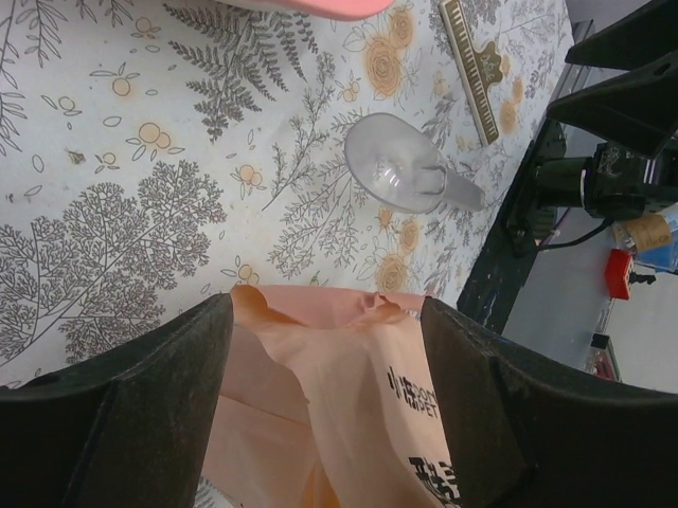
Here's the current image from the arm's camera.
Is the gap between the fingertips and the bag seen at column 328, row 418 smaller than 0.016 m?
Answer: no
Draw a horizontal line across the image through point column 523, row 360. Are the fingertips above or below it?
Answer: above
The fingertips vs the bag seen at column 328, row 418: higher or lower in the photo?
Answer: higher
